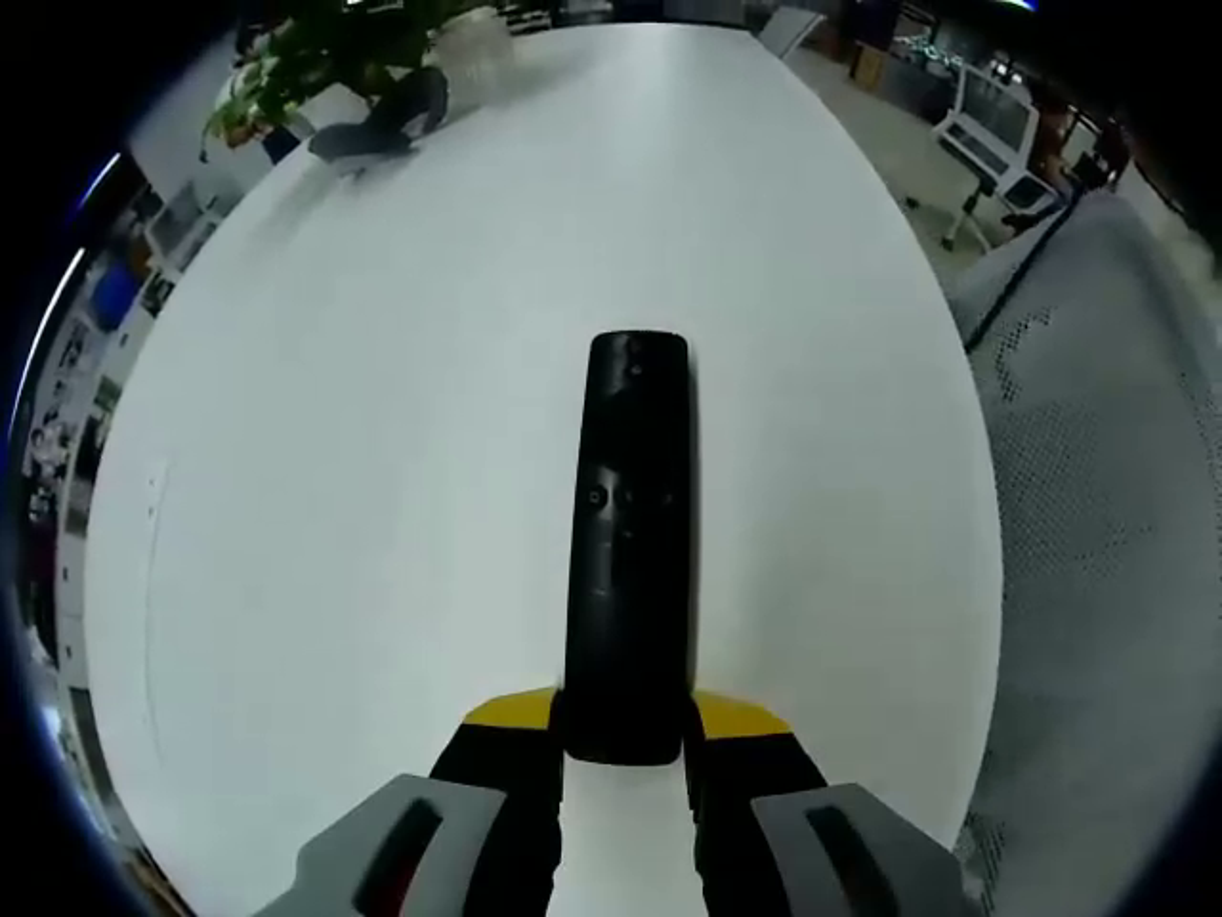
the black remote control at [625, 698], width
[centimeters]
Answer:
4 centimetres
